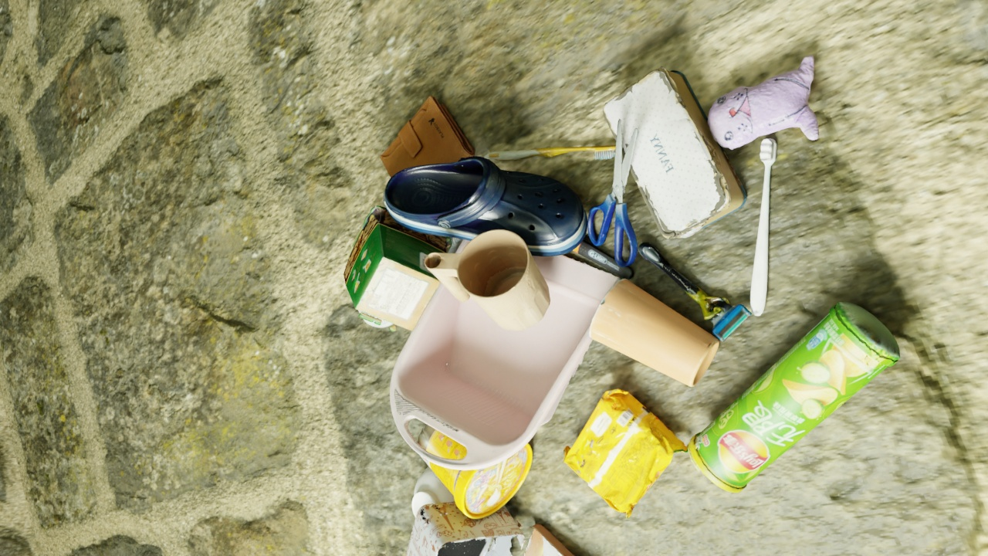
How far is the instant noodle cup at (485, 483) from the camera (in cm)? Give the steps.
Edge pixels: (420, 445), (530, 445)
Actual span across the view ≈ 14.4 cm
Apparent span = 530 - 420 = 110 px
Focal length ≈ 710 px
Depth = focal length * actual span / apparent span = 710 * 14.4 / 110 = 92.9 cm
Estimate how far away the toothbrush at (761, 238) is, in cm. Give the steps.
Edge pixels: (769, 137), (757, 316)
Actual span across the view ≈ 18.1 cm
Apparent span = sqrt((769 - 757)^2 + (316 - 137)^2) = 179 px
Depth = focal length * actual span / apparent span = 710 * 18.1 / 179 = 71.8 cm
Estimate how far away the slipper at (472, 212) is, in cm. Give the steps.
Edge pixels: (385, 186), (587, 226)
Actual span across the view ≈ 24.3 cm
Apparent span = sqrt((587 - 385)^2 + (226 - 186)^2) = 206 px
Depth = focal length * actual span / apparent span = 710 * 24.3 / 206 = 83.8 cm
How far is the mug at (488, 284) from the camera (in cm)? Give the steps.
Edge pixels: (424, 257), (549, 306)
Actual span across the view ≈ 15.4 cm
Apparent span = sqrt((549 - 424)^2 + (306 - 257)^2) = 134 px
Depth = focal length * actual span / apparent span = 710 * 15.4 / 134 = 81.6 cm
